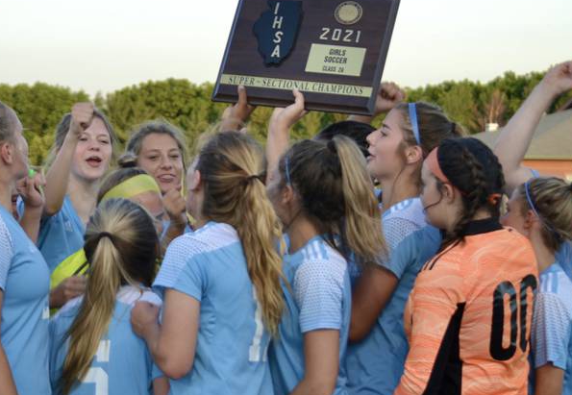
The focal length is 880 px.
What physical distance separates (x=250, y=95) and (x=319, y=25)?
0.48 m

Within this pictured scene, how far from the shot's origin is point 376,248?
3312 mm

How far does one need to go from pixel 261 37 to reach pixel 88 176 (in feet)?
4.50

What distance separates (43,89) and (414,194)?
42.7 m

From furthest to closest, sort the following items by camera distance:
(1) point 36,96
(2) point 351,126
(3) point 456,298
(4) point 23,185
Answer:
(1) point 36,96, (2) point 351,126, (4) point 23,185, (3) point 456,298

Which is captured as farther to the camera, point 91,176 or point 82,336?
point 91,176

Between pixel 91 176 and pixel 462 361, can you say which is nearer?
pixel 462 361

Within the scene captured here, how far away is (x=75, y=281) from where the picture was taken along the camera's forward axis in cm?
360

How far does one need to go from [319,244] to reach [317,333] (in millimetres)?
357

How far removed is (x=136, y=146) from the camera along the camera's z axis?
553 centimetres

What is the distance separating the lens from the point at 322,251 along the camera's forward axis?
3265mm

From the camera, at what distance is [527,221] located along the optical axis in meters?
3.80

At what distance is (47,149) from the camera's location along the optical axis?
107 feet

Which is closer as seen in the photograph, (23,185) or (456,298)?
(456,298)

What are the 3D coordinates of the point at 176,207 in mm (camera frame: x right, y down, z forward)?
(-563, 49, 4519)

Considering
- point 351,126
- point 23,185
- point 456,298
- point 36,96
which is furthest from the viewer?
point 36,96

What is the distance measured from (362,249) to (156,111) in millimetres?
41584

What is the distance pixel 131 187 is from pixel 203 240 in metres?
1.47

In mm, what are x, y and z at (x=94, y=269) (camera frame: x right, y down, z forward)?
(-742, 279, 3406)

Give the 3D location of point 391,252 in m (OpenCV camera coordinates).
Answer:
(0.42, 0.22, 3.47)

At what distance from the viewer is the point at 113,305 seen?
3.39 meters

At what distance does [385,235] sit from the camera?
138 inches

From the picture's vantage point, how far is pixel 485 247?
10.4 feet
